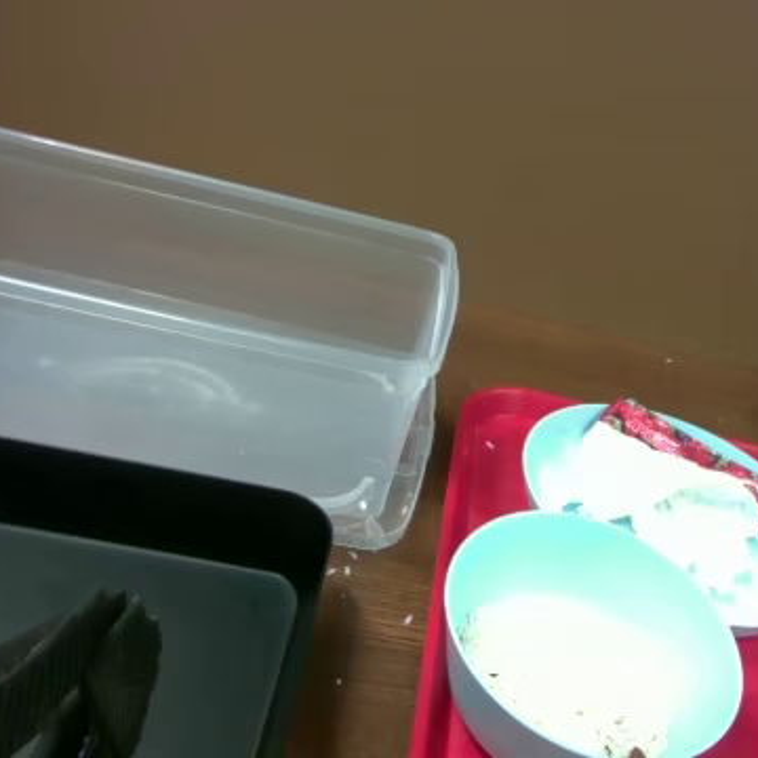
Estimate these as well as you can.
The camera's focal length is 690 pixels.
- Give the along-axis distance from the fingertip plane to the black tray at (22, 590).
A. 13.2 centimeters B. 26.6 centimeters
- A. 13.2 centimeters
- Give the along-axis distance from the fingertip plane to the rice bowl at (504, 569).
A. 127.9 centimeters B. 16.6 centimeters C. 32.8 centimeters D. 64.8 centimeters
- B. 16.6 centimeters
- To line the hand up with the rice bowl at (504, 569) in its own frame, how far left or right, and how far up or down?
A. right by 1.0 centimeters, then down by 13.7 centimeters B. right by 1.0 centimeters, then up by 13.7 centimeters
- A. right by 1.0 centimeters, then down by 13.7 centimeters
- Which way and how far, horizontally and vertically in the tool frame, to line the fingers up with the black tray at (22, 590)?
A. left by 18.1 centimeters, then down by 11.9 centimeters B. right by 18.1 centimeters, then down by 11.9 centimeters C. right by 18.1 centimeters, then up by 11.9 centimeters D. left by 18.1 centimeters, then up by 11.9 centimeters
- A. left by 18.1 centimeters, then down by 11.9 centimeters
